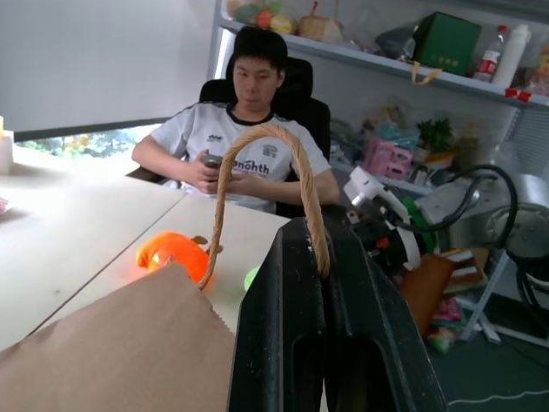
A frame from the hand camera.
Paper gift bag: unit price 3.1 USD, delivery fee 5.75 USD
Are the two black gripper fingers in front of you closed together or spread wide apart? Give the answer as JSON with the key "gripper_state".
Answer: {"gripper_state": "closed together"}
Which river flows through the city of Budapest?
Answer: The Danube flows through Budapest.
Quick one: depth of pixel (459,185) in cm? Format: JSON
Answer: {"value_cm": 35.1}
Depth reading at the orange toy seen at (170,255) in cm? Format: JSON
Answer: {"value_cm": 41.8}
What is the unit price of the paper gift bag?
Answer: 3.1 USD
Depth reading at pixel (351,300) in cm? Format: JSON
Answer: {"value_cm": 6.1}
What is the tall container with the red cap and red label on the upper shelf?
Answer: A plastic bottle
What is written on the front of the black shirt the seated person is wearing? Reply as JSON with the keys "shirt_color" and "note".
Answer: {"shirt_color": "white", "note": "The shirt is mostly white, not black; the lettering on it is only partly readable."}
